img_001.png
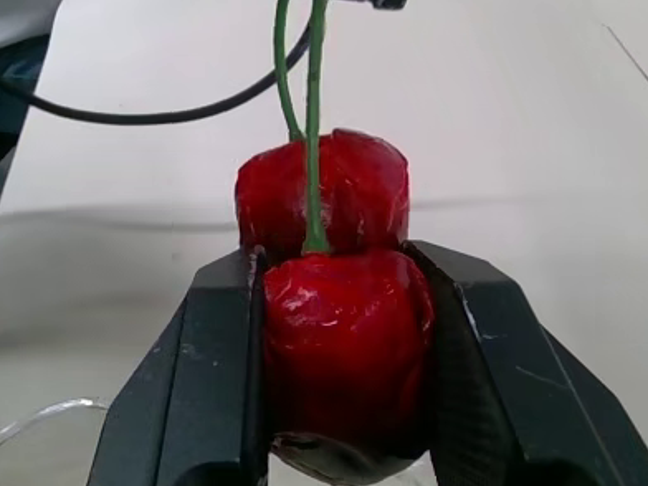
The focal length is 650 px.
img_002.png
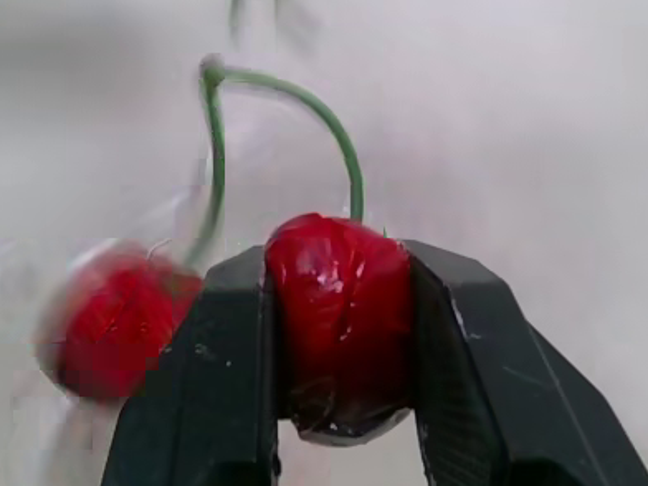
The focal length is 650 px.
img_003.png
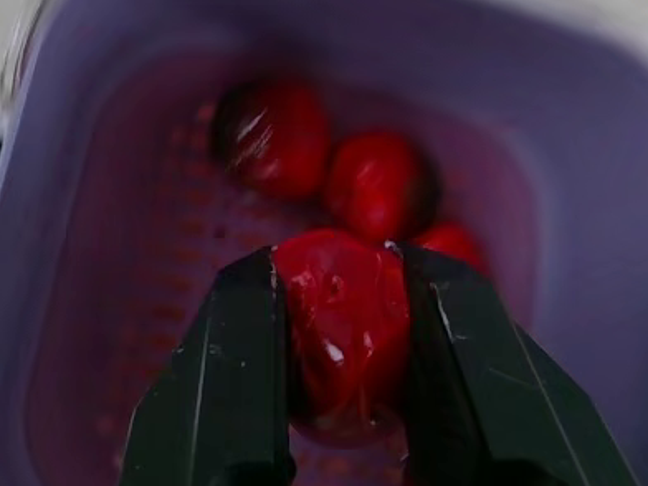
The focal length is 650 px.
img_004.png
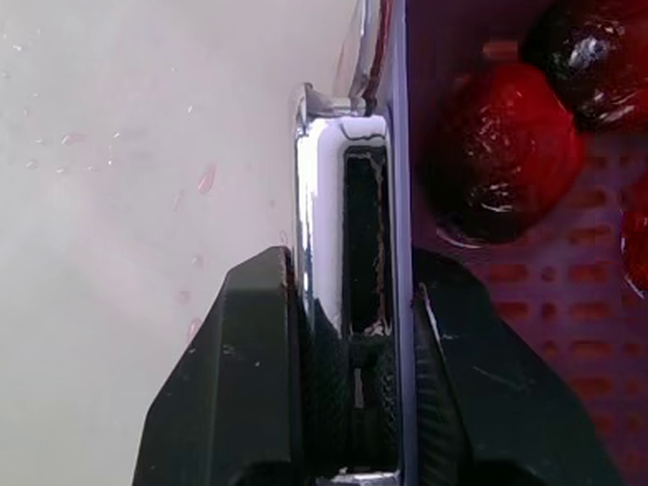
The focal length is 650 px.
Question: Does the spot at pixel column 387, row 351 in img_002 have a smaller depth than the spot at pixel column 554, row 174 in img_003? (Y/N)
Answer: Y.

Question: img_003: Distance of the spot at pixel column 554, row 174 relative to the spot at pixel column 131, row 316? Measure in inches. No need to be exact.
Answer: Roughly 5 inches.

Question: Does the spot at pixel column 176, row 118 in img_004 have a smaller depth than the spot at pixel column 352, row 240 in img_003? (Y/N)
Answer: N.

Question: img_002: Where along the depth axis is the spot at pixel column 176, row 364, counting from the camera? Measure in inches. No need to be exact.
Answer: Roughly 3 inches.

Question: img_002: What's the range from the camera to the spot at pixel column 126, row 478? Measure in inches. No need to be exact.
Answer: Roughly 2 inches.

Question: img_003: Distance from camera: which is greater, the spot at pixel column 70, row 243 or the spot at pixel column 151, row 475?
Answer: The spot at pixel column 70, row 243.

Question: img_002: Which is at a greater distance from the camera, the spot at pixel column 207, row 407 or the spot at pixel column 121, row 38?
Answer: The spot at pixel column 121, row 38.

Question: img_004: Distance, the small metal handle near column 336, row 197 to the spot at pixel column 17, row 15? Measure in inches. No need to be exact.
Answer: Roughly 4 inches.

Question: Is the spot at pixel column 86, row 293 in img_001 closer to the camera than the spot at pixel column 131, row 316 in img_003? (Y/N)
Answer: N.

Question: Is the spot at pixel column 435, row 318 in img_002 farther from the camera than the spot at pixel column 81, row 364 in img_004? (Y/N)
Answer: N.

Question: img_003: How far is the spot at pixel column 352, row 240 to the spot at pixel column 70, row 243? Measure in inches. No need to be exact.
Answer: Roughly 4 inches.

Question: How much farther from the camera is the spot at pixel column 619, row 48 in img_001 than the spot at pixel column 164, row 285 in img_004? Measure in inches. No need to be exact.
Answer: 11 inches.

